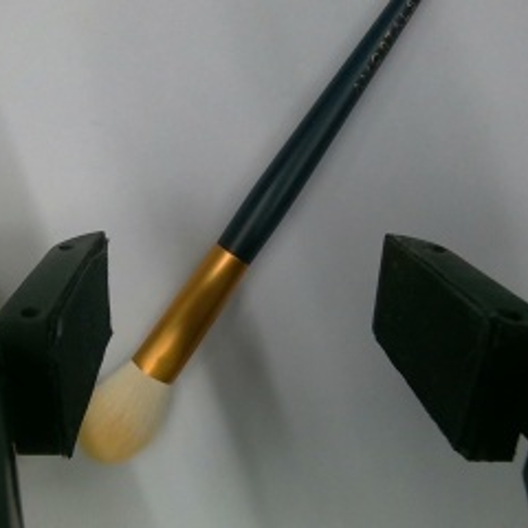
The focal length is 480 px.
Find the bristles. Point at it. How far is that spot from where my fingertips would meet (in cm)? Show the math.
Where the fingertips would meet: at (238, 272), depth ≈ 11.2 cm
Bristles: at (124, 416), depth ≈ 14.8 cm
Forward = object depth − fingertip depth = 14.8 − 11.2 = 3.6 cm
Right of the fingertips ≈ -3.2 cm
Down from the fingertips ≈ 4.5 cm
Straight-line distance = √(forward² + right² + down²) = √(3.6² + (-3.2)² + 4.5²) = 6.6 cm
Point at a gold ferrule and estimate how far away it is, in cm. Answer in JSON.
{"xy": [190, 315], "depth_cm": 14.7}
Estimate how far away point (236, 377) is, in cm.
15.9
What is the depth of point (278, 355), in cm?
15.7
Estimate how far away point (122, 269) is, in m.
0.158
